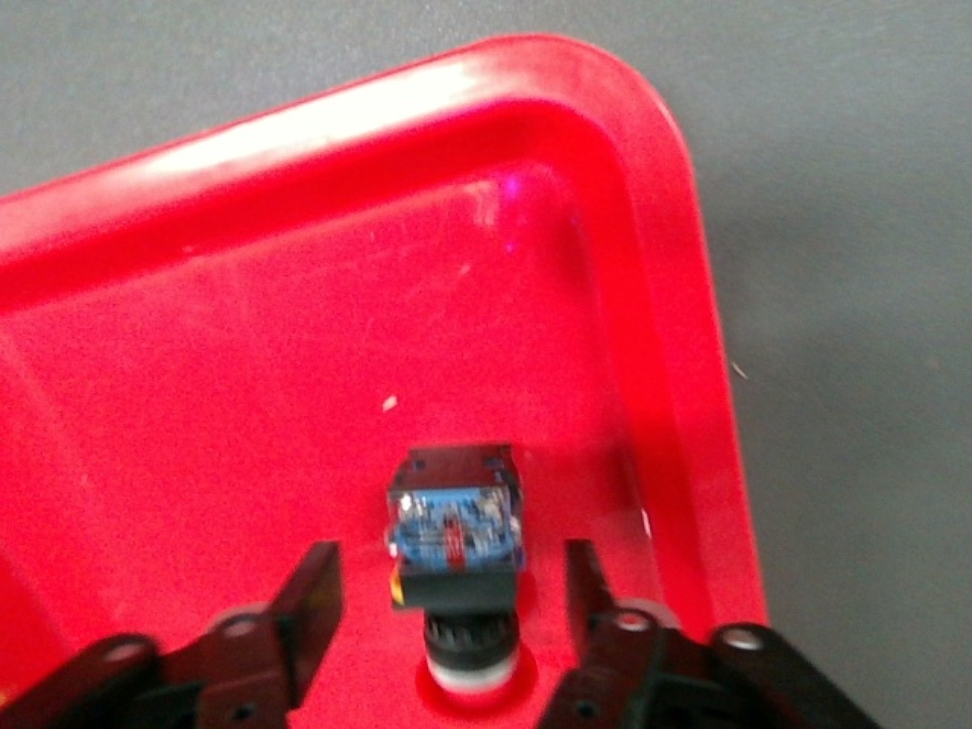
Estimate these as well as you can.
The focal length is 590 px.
| fingertip-to-button at (456, 524) distance | 2.5 cm |
